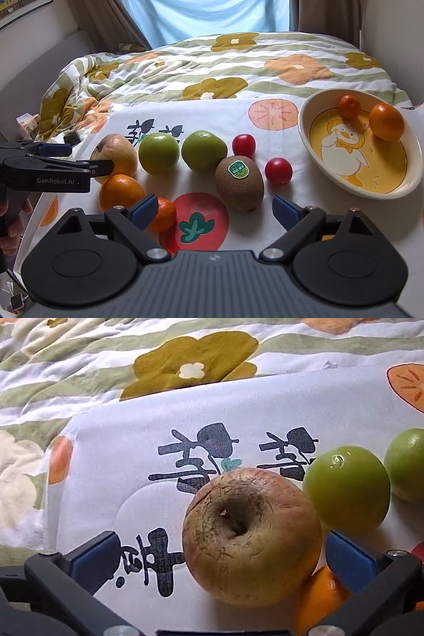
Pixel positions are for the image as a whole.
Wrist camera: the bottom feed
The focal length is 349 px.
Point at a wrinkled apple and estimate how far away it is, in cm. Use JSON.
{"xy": [252, 536], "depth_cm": 15.5}
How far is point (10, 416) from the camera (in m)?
0.641
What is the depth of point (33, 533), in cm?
43.6
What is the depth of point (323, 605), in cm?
14.1
